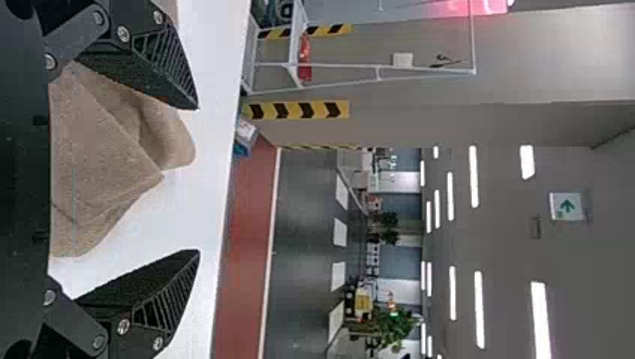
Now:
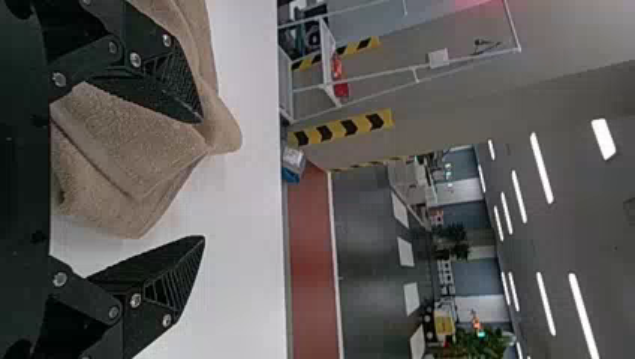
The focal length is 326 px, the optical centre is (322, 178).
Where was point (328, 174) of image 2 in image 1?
[278, 149]
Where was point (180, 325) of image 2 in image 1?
hidden
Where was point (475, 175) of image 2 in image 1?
[417, 169]
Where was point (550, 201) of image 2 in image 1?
[475, 205]
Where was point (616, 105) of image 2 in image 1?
[544, 136]
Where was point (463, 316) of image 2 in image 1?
[382, 296]
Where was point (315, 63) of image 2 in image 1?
[283, 37]
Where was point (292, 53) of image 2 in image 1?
[262, 20]
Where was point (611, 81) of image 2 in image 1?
[541, 116]
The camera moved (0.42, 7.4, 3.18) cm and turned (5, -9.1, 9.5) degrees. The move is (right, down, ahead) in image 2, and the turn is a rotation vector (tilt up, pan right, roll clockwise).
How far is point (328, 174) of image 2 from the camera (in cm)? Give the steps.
In image 1: (278, 149)
Lens distortion: small
Corrected for the turn = (278, 149) rotated by (-5, 9.1, -9.5) degrees = (328, 181)
Disparity in y = 181 - 174 = 7 px, too small to triangulate
Depth ≈ 327.6 cm
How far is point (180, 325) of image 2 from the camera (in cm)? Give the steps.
In image 1: hidden, so can't triangulate
Depth ≈ 31.6 cm
